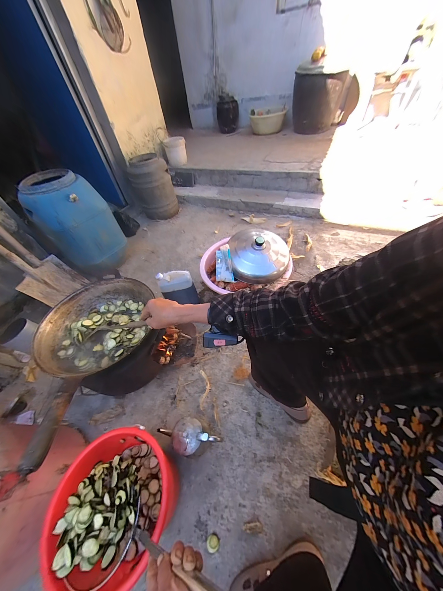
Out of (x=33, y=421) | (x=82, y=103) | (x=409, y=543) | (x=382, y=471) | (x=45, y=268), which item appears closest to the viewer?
(x=409, y=543)

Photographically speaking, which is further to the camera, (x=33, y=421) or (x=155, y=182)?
(x=155, y=182)

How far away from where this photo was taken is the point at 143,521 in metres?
0.454

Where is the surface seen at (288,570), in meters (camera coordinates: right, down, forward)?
(0.136, 0.560, 0.388)

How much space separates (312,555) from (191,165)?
233.9 centimetres

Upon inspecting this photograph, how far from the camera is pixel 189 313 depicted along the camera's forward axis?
0.379 m

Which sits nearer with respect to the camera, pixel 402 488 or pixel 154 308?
pixel 402 488

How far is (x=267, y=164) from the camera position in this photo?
1641 millimetres

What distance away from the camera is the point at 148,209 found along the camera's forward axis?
1.619 m

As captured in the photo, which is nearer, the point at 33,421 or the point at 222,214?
the point at 33,421

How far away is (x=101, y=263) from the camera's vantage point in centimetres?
116.0

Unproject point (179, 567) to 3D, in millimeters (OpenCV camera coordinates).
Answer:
(-59, 381, 267)

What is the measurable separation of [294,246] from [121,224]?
1316 mm

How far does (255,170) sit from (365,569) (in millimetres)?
1933

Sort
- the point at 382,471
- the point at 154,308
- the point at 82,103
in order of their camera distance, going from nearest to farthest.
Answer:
the point at 382,471 → the point at 154,308 → the point at 82,103

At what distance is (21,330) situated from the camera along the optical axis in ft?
2.047

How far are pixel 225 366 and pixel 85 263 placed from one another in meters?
0.991

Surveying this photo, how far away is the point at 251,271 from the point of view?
2.673 feet

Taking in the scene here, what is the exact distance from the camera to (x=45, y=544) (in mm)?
374

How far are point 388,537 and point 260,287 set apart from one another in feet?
2.351

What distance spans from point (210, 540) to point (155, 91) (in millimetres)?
2554

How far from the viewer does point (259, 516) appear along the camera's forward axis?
517 millimetres

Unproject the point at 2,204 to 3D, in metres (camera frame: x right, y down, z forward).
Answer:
(-1.144, -0.474, 0.995)
